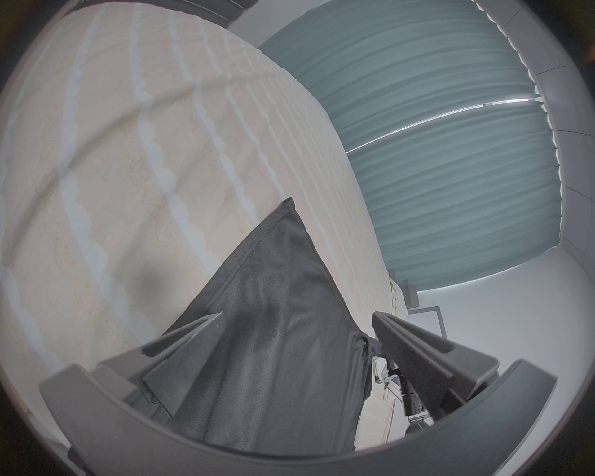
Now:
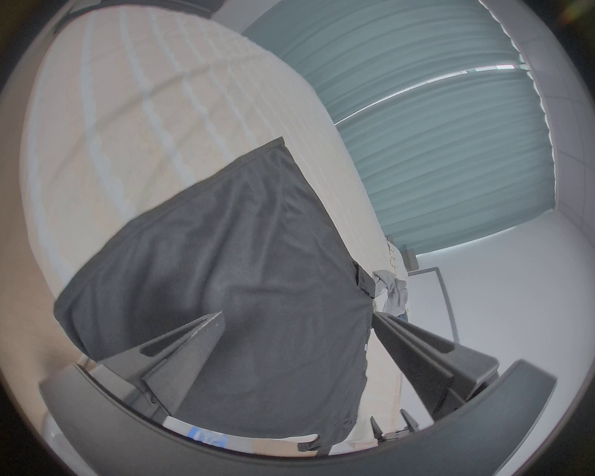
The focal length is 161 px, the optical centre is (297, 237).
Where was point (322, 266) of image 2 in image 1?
[327, 365]
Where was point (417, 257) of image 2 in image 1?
[419, 293]
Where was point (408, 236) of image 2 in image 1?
[411, 272]
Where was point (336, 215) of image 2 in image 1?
[347, 282]
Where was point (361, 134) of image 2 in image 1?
[372, 166]
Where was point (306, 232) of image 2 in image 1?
[313, 334]
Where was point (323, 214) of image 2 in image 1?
[334, 294]
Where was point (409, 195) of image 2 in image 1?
[415, 231]
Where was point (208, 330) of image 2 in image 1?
on the gripper
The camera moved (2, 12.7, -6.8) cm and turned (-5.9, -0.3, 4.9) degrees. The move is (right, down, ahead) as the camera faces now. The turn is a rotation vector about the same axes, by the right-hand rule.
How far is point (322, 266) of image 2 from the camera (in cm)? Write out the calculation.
Match in image 1: (327, 365)
Lens distortion: too large to triangulate
Depth by eye ≈ 31.1 cm
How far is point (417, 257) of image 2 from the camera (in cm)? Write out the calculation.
Match in image 1: (419, 293)
Lens distortion: too large to triangulate
Depth by eye ≈ 161.8 cm
